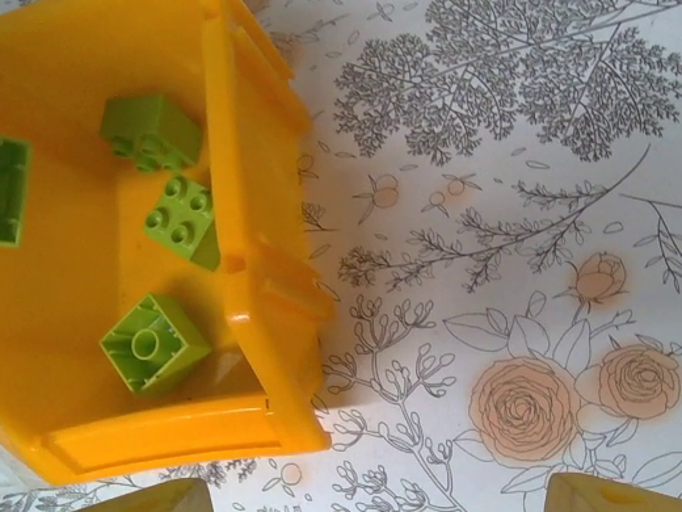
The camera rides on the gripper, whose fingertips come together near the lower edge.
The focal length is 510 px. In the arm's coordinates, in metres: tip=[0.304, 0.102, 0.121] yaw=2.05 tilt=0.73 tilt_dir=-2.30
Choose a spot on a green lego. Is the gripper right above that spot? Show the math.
Green lego: pixel (154, 347)
Going straight down, the gripper lands at: (462, 460)
Error right in the image ~ -0.125 m
Error up in the image ~ 0.047 m
Image right, in the arm's axes = (cos(yaw), sin(yaw)) = (cos(2.05), sin(2.05)) = (-0.461, 0.887)
Image up, in the arm's axes = (-sin(yaw), cos(yaw)) = (-0.887, -0.461)
Move = error right * image right + error up * image up = -0.125 * (-0.461, 0.887) + 0.047 * (-0.887, -0.461) = (0.016, -0.133) m
Target = tip + move = (0.304, 0.102) + (0.016, -0.133) = (0.320, -0.031) m
Length of the move = sqrt(0.016**2 + (-0.133)**2) = 0.134 m
Lined up (within 0.02 m)? 0.134 >= 0.02, so no
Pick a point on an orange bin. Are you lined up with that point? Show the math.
Orange bin: pixel (37, 71)
Going straight down, the gripper lands at: (462, 460)
Error right in the image ~ -0.154 m
Error up in the image ~ 0.155 m
Image right, in the arm's axes = (cos(yaw), sin(yaw)) = (cos(2.05), sin(2.05)) = (-0.461, 0.887)
Image up, in the arm's axes = (-sin(yaw), cos(yaw)) = (-0.887, -0.461)
Move = error right * image right + error up * image up = -0.154 * (-0.461, 0.887) + 0.155 * (-0.887, -0.461) = (-0.066, -0.208) m
Target = tip + move = (0.304, 0.102) + (-0.066, -0.208) = (0.238, -0.106) m
Length of the move = sqrt((-0.066)**2 + (-0.208)**2) = 0.218 m
Lined up (within 0.02 m)? 0.218 >= 0.02, so no
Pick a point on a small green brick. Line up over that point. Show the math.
Small green brick: pixel (148, 130)
Going straight down, the gripper lands at: (462, 460)
Error right in the image ~ -0.123 m
Error up in the image ~ 0.139 m
Image right, in the arm's axes = (cos(yaw), sin(yaw)) = (cos(2.05), sin(2.05)) = (-0.461, 0.887)
Image up, in the arm's axes = (-sin(yaw), cos(yaw)) = (-0.887, -0.461)
Move = error right * image right + error up * image up = -0.123 * (-0.461, 0.887) + 0.139 * (-0.887, -0.461) = (-0.067, -0.173) m
Target = tip + move = (0.304, 0.102) + (-0.067, -0.173) = (0.237, -0.071) m
Length of the move = sqrt((-0.067)**2 + (-0.173)**2) = 0.186 m
Lined up before the move (within 0.02 m)? 0.186 >= 0.02, so no
